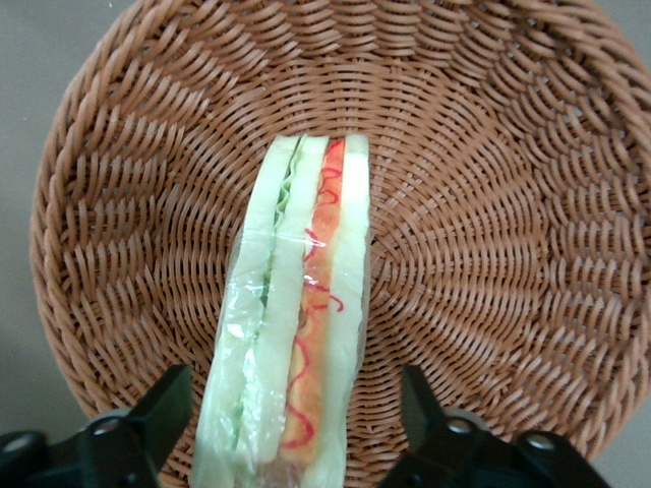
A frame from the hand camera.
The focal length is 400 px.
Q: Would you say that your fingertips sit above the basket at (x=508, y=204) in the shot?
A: no
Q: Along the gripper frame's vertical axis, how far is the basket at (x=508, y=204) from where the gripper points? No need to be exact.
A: 67 mm up
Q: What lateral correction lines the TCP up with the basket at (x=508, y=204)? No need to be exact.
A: 110 mm to the right
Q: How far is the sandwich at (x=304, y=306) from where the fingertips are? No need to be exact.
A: 42 mm
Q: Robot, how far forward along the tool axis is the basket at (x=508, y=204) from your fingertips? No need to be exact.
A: 61 mm
